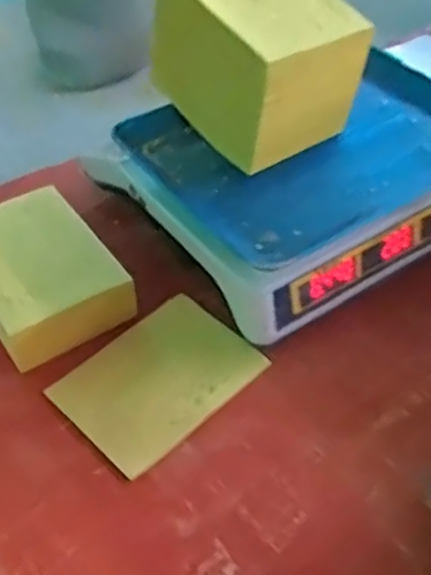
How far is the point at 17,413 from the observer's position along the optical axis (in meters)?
0.539

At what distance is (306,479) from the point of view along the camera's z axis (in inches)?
19.84

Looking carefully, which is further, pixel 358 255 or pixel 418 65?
pixel 418 65

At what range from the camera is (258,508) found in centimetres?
48.8

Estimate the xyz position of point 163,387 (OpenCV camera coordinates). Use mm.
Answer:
(-43, 84, 554)

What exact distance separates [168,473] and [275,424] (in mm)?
96

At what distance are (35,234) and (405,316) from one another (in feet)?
1.143

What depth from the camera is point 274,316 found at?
54.7 centimetres

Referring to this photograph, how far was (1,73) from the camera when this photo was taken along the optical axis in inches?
93.61

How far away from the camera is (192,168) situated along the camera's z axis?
596 millimetres

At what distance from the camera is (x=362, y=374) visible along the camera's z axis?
1.875 ft

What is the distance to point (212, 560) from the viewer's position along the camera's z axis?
46.3 centimetres

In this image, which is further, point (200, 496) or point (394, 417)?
point (394, 417)

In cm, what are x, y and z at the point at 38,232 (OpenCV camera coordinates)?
(-16.1, -5.0, 59.9)

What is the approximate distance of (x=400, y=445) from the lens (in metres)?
0.528

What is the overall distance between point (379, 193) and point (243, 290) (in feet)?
0.527

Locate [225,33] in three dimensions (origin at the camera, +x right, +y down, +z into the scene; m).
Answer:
(0.009, -0.206, 0.546)

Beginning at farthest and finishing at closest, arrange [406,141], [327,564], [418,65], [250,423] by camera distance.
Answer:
[418,65] > [406,141] > [250,423] > [327,564]

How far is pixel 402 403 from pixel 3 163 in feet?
6.751

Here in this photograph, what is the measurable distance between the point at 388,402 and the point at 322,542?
13.8cm

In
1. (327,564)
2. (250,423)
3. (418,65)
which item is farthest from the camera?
(418,65)

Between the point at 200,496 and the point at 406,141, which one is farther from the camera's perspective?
the point at 406,141

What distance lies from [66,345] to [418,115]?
1.304 ft
